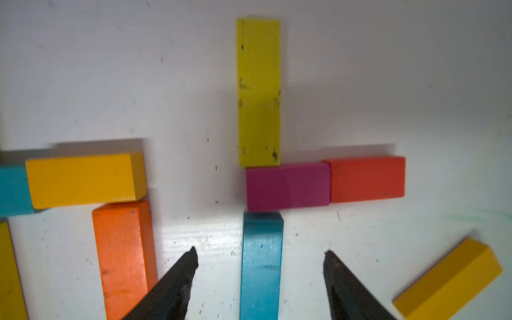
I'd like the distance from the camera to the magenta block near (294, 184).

12.5 cm

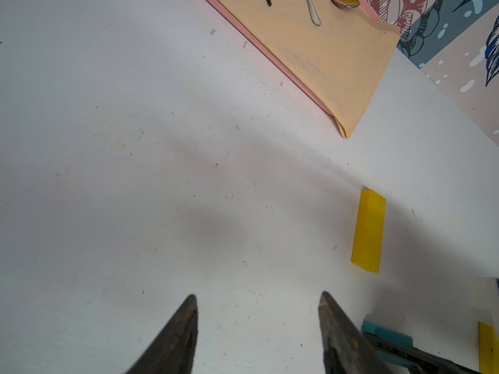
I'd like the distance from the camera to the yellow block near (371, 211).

26.0 cm

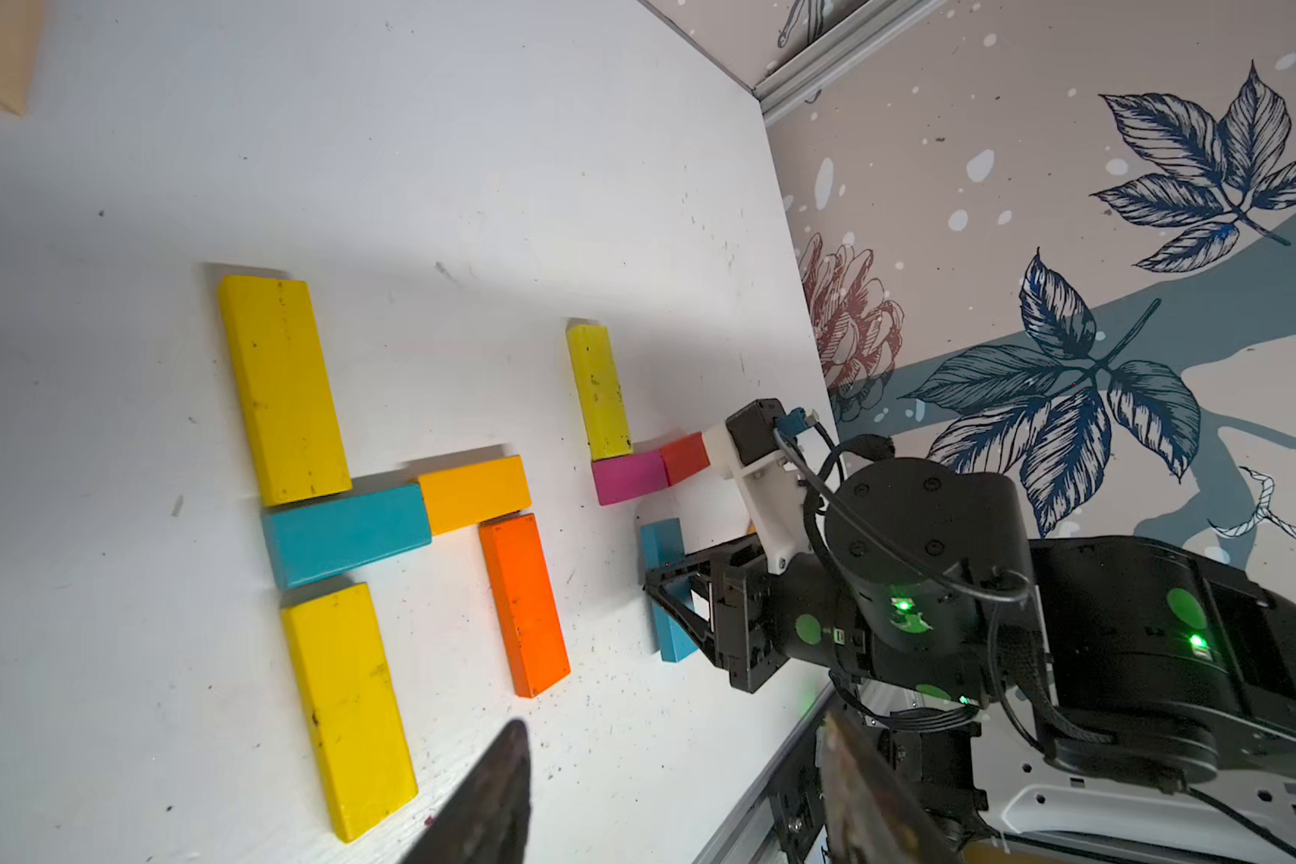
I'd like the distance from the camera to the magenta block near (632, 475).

36.3 cm

